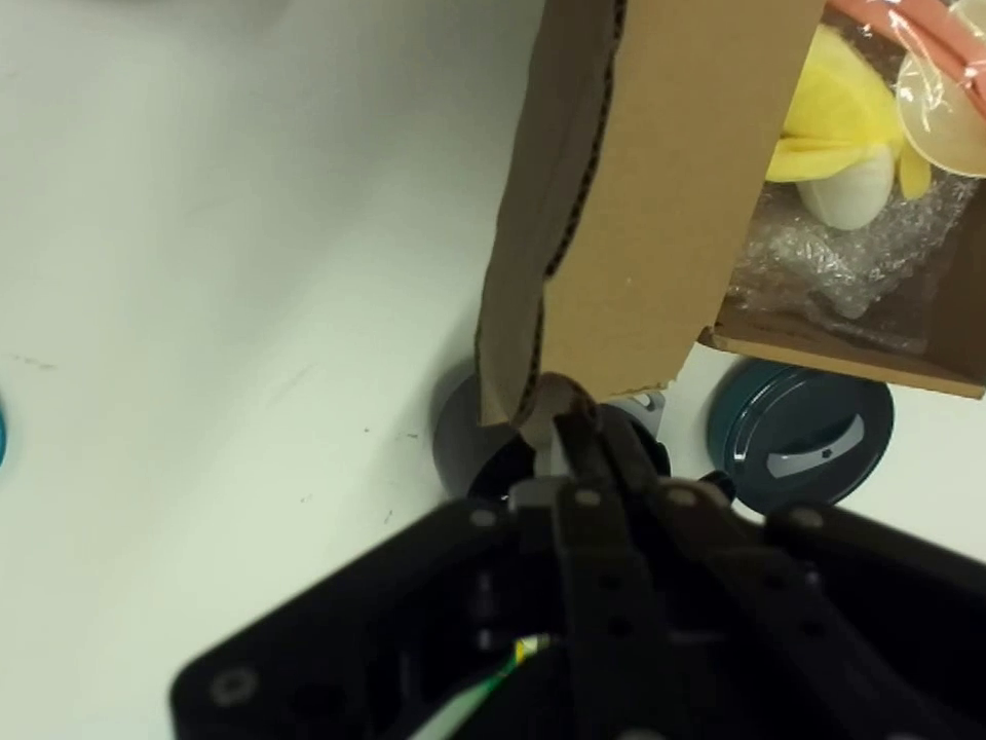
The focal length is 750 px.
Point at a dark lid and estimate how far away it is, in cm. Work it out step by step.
Pixel: (797, 437)
Edges: (707, 427), (882, 459)
Size in the image = √((882 − 707)² + (459 − 427)²) = 178 px
Physical size ≈ 11.5 cm
Depth = focal length × physical size / size in the image = 750 × 11.5 / 178 = 48.5 cm
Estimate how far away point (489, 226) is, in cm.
41.7
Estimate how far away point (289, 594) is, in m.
0.485
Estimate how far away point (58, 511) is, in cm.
43.7
